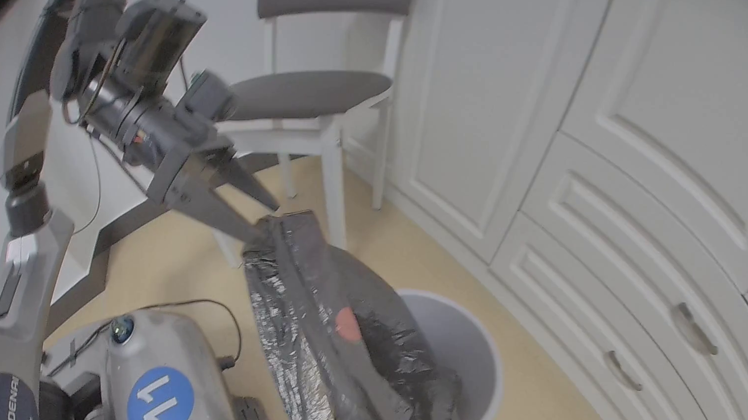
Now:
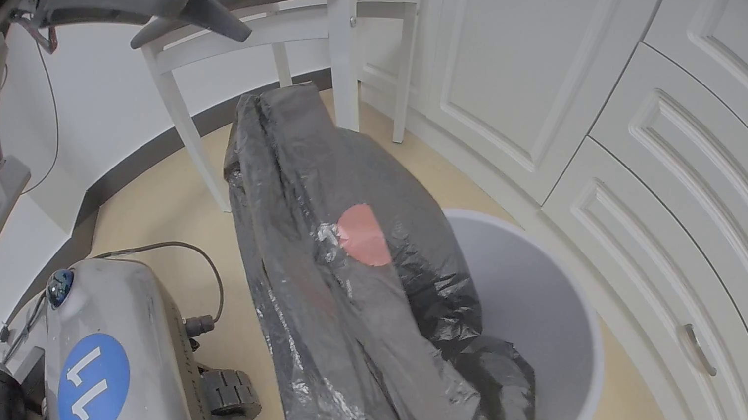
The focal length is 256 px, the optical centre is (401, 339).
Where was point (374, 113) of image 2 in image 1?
[357, 181]
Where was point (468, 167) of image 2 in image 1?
[434, 231]
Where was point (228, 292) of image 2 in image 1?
[245, 338]
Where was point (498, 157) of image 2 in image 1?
[455, 226]
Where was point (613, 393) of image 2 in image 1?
[557, 411]
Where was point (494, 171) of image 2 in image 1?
[453, 236]
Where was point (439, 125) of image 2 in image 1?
[410, 196]
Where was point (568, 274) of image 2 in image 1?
[481, 328]
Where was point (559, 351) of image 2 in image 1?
[480, 378]
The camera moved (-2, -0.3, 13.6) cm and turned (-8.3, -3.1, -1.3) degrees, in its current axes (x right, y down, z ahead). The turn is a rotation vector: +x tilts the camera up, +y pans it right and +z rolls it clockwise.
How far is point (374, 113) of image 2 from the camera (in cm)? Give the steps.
Match in image 1: (357, 181)
Lens distortion: too large to triangulate
Depth ≈ 68.9 cm
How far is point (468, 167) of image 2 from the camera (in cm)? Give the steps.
Match in image 1: (434, 231)
Lens distortion: too large to triangulate
Depth ≈ 56.3 cm
